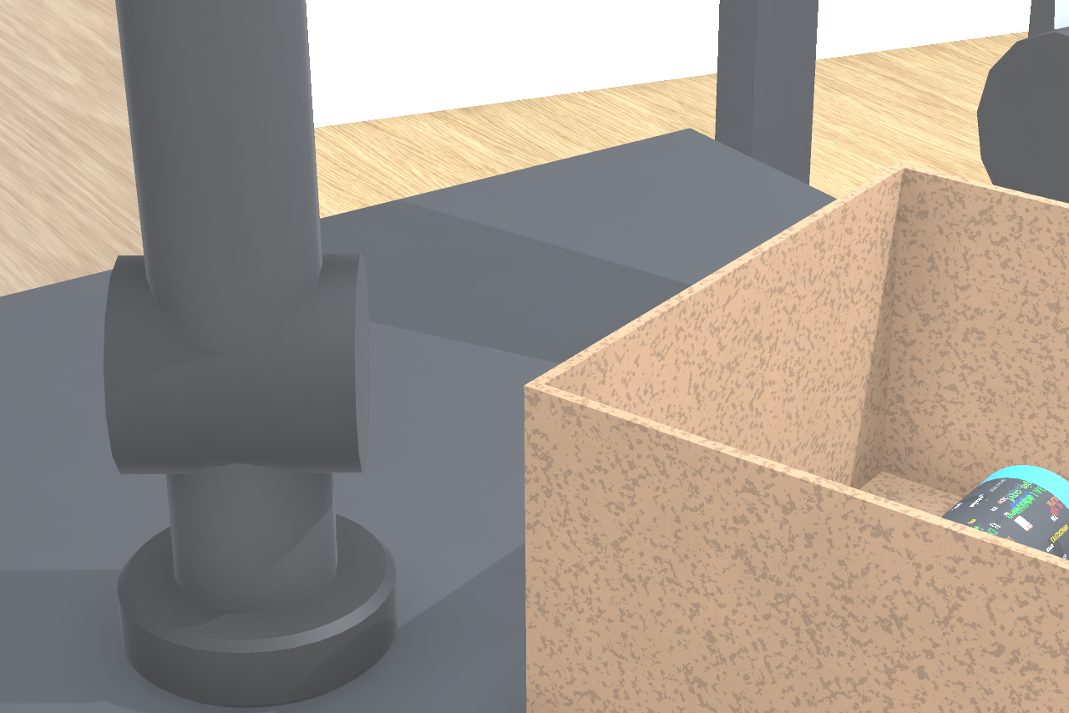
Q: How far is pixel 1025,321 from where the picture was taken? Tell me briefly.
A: I'd estimate 109.9 cm.
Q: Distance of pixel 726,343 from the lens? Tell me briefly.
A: I'd say 101.4 cm.
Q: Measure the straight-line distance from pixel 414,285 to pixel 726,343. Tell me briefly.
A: Roughly 42.0 cm in a straight line.
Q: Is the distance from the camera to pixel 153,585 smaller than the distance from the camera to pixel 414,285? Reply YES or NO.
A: YES
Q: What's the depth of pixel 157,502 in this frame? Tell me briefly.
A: Maybe 116.4 cm.
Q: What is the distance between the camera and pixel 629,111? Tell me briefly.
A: About 362.4 cm.
